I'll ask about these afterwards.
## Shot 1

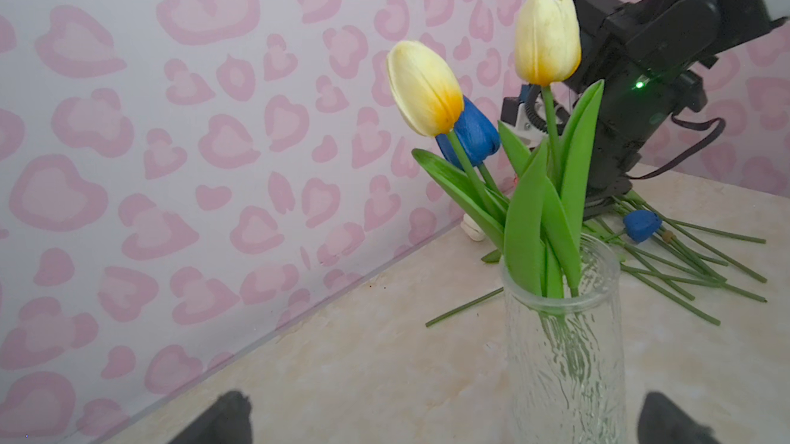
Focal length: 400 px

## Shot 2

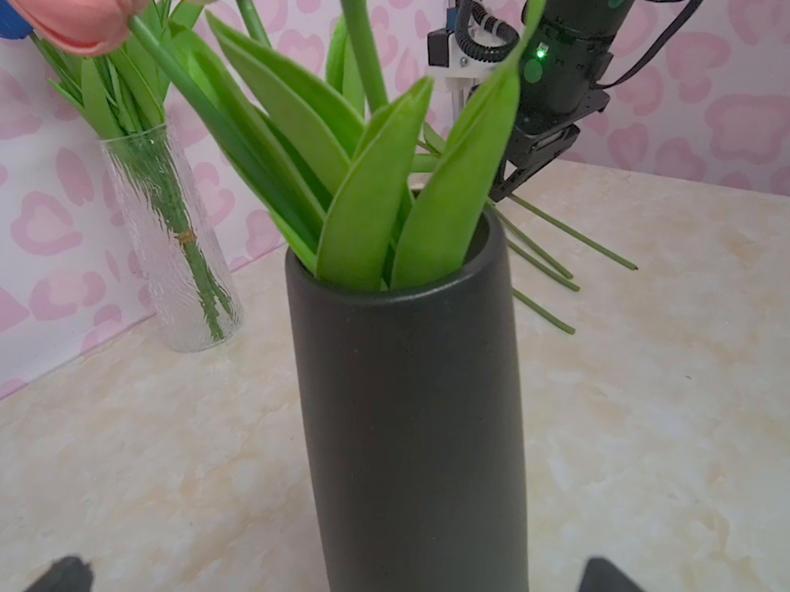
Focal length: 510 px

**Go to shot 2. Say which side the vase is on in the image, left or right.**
left

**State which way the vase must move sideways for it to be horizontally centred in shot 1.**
left

